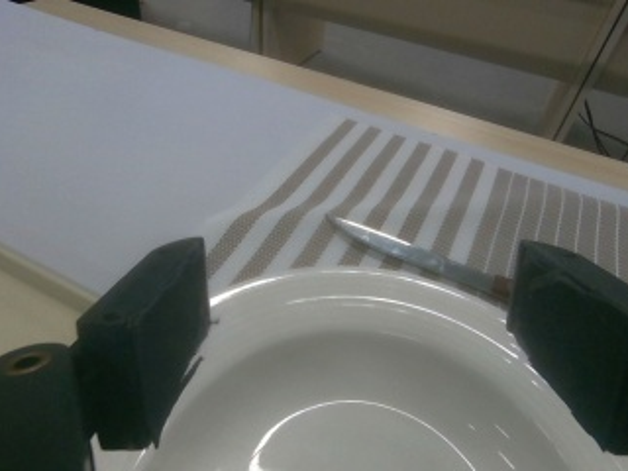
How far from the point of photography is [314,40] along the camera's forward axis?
211.1 cm

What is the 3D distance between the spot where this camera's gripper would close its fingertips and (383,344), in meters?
0.09

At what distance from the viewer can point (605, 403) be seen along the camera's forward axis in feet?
0.22

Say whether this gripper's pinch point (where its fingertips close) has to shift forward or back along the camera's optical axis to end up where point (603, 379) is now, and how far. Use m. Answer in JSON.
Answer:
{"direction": "back", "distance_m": 0.044}

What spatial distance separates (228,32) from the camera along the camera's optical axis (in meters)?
2.19

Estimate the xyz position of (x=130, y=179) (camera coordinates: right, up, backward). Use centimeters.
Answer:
(-12.8, 3.9, -29.9)

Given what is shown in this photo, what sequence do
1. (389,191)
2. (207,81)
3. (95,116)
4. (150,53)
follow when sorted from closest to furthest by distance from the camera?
(389,191) → (95,116) → (207,81) → (150,53)

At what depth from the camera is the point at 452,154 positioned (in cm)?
35.5

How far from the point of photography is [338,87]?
0.46m

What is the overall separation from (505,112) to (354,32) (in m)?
0.79

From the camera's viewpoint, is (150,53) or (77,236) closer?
(77,236)

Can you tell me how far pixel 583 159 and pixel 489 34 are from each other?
1.24 meters

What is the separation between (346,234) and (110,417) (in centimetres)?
21.5

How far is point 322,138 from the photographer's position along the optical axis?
356 millimetres

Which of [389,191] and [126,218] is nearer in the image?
[126,218]

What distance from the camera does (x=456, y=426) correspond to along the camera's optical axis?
175 mm

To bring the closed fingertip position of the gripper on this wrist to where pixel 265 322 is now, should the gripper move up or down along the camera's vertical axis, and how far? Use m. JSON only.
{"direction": "down", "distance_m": 0.032}

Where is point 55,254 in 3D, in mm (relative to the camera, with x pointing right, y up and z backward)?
(-147, -11, -244)

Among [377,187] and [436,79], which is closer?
[377,187]

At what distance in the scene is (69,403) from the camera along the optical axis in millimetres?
53

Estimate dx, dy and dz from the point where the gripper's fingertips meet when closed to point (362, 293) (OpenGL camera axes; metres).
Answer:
(0.012, -0.021, -0.088)

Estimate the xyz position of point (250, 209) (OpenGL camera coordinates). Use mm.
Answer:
(-42, 18, -285)

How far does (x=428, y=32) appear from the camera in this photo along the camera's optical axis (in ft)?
4.86

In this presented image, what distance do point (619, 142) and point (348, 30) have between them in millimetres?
1263

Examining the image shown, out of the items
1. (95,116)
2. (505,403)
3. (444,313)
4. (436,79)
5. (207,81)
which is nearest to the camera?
(505,403)

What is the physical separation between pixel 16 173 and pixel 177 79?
0.586 ft

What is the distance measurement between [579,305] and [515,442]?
0.12 meters
